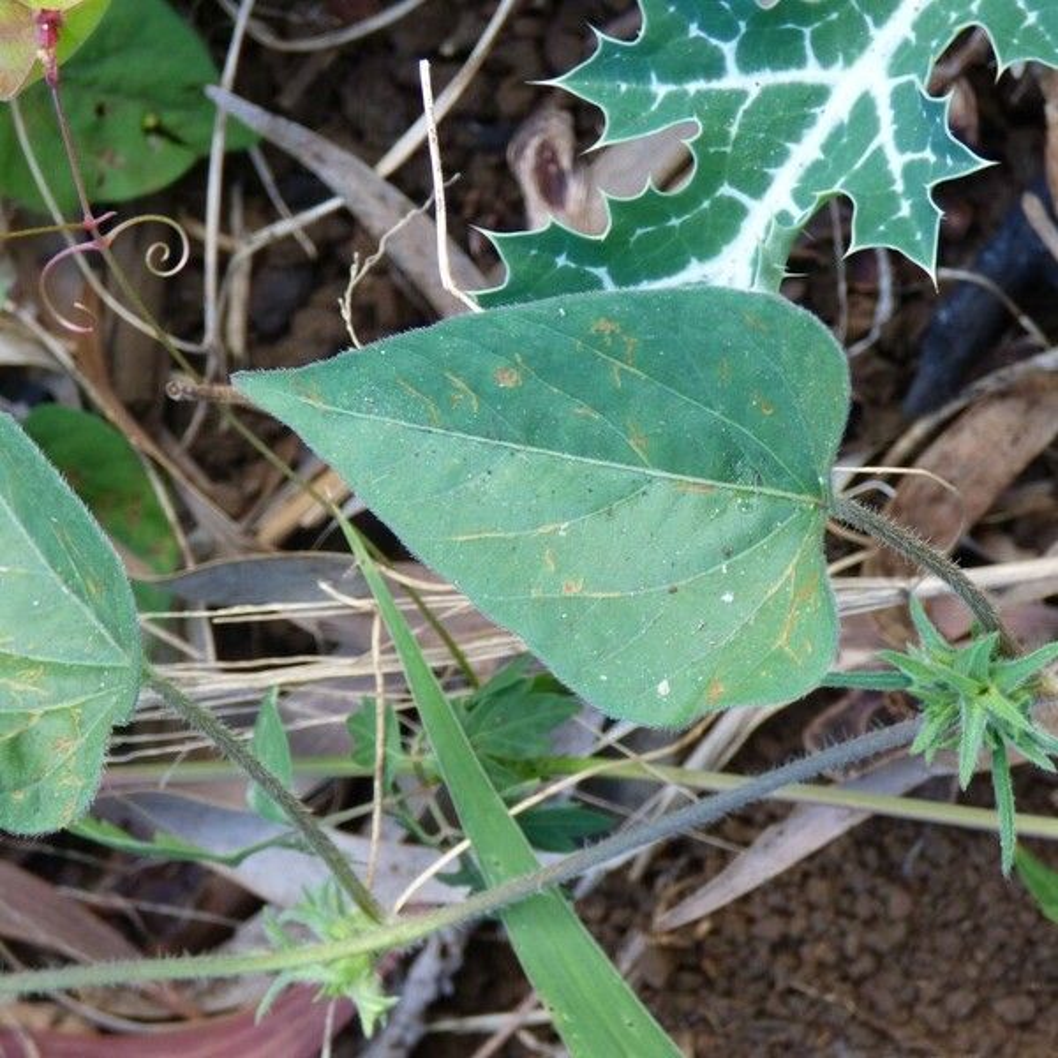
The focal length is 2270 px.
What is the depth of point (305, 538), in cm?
31.3
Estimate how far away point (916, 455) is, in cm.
29.5
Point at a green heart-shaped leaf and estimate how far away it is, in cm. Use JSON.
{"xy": [607, 484], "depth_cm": 22.2}
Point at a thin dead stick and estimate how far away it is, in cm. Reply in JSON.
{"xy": [439, 193], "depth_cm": 26.0}
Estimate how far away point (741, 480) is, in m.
0.224
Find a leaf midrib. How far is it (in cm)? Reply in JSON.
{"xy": [565, 457], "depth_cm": 22.0}
